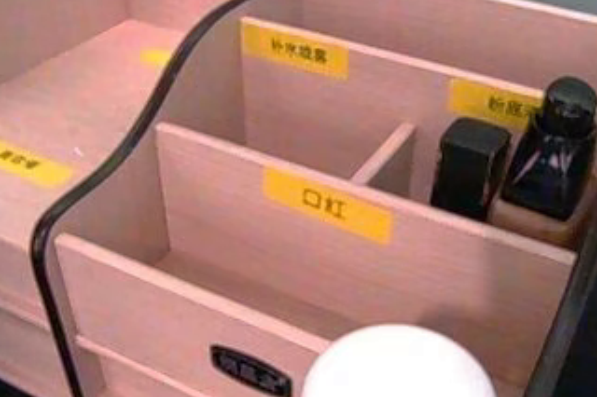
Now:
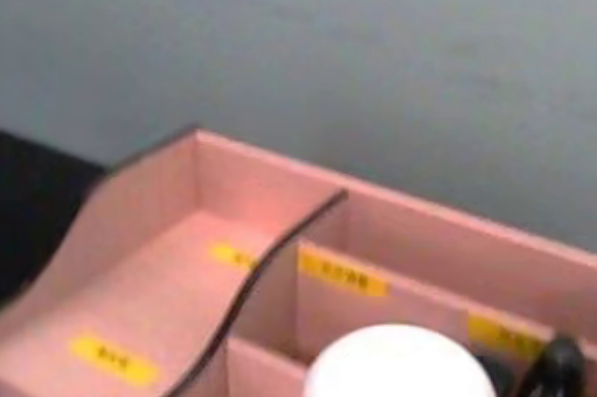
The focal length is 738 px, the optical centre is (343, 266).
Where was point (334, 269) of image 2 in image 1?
[286, 46]
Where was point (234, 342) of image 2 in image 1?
[164, 128]
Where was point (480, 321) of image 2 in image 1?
[466, 89]
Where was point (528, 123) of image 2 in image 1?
out of view
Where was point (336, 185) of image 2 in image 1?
out of view
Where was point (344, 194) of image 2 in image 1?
out of view
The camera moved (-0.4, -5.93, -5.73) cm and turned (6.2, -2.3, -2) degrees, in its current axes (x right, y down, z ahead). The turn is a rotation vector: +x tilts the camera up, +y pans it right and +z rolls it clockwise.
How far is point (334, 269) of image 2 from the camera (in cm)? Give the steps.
In image 1: (286, 46)
Lens distortion: small
Without the rotation = (286, 46) rotated by (-6.2, 2.3, 2) degrees = (323, 130)
Shift in y = 130 − 269 = -139 px
Pixels from centre = 130 − 266 = -136 px
Depth = (focal length × move down − pixels from centre × move ahead) / shift = (738 × (-5.93) − (-136) × (-5.73)) / (-139) = (-4376.34 − 779.28) / (-139) = -5155.62 / (-139) = 37.1 cm
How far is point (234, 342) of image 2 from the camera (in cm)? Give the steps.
In image 1: (164, 128)
Lens distortion: small
Without the rotation = (164, 128) rotated by (-6.2, 2.3, 2) degrees = (201, 205)
Shift in y = 205 − 342 = -137 px
Pixels from centre = 205 − 266 = -61 px
Depth = (focal length × move down − pixels from centre × move ahead) / shift = (738 × (-5.93) − (-61) × (-5.73)) / (-137) = (-4376.34 − 349.53) / (-137) = -4725.87 / (-137) = 34.5 cm
